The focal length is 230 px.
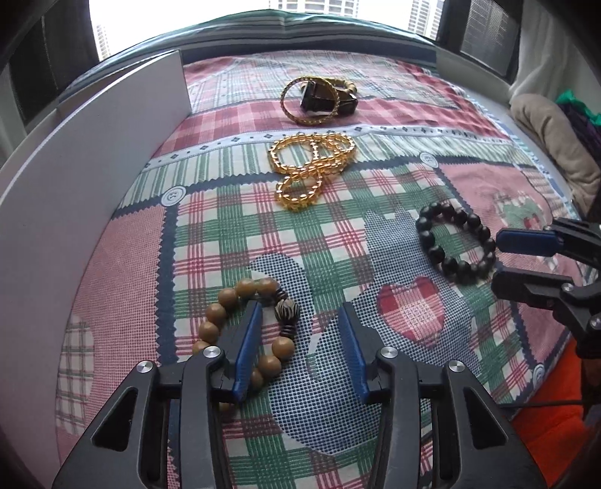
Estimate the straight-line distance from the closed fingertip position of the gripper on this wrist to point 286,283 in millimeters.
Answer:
17

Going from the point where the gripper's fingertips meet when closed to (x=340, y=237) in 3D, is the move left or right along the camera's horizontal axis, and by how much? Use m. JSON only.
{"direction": "right", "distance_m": 0.027}

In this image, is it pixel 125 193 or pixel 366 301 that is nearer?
pixel 366 301

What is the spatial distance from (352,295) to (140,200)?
185 millimetres

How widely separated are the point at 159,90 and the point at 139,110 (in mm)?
42

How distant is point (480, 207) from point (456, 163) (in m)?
0.066

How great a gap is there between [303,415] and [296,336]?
42 millimetres

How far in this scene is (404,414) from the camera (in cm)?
4.8

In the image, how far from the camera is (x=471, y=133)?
0.262 metres

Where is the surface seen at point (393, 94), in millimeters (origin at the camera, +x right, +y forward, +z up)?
(159, 301, 258)

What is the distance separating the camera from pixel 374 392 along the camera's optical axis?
6.4cm

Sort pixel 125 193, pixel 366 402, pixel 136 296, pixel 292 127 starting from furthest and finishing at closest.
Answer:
pixel 292 127
pixel 125 193
pixel 136 296
pixel 366 402

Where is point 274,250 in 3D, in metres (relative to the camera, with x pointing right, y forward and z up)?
(-0.015, 0.143, -0.001)

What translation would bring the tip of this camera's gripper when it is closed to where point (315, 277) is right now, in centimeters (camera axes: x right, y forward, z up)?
(1.0, 0.3, 1.8)

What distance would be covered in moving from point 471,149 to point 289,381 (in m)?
0.338

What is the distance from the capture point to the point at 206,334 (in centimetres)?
10.8

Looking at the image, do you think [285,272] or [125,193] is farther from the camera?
[125,193]

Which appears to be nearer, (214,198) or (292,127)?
(214,198)

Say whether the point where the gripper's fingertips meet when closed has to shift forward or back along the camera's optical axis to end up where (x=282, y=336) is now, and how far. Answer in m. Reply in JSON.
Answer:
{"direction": "back", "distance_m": 0.021}

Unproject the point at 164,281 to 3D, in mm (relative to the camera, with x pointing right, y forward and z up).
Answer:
(-83, 126, -20)

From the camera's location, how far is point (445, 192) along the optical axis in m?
0.176

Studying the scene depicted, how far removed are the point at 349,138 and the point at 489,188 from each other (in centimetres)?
17.0

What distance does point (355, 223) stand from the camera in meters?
0.157

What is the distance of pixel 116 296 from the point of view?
11.9 centimetres

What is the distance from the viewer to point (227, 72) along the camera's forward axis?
0.358 m

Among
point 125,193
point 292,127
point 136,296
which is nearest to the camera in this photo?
point 136,296

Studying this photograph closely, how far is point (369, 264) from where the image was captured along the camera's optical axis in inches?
5.43
